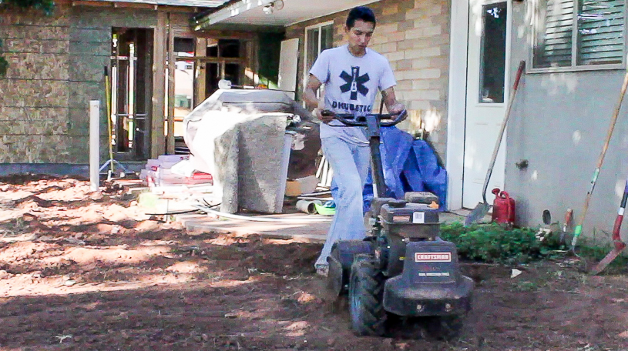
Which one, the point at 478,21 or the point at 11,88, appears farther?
the point at 11,88

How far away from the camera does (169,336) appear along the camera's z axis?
16.9ft

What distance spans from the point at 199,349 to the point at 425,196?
143cm

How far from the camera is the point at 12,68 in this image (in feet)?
52.3

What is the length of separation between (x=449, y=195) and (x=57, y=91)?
843 centimetres

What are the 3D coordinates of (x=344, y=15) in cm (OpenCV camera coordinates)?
(44, -236, 1384)

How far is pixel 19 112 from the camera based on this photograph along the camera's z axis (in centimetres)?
1609

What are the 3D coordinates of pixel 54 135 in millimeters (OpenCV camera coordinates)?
(-4461, -695, 16206)

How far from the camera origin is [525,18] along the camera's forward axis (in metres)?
8.88

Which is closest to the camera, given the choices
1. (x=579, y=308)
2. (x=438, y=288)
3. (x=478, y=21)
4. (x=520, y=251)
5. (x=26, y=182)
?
(x=438, y=288)

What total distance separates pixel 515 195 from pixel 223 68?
449 inches

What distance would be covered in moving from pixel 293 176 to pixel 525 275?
4.68 meters

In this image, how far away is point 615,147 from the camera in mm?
7496

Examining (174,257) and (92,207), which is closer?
(174,257)

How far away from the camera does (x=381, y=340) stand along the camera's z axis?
4.97 m

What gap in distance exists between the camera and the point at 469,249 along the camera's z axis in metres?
7.50

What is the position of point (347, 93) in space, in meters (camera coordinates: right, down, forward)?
(0.22, -0.54, 6.18)

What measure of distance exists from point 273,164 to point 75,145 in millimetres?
7427

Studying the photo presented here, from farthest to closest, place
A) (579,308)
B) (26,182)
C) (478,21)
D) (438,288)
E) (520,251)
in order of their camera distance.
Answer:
(26,182)
(478,21)
(520,251)
(579,308)
(438,288)

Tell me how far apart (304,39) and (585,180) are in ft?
29.8

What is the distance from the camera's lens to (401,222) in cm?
475

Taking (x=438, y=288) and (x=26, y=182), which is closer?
(x=438, y=288)

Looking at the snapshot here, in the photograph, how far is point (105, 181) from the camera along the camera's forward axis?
47.8ft
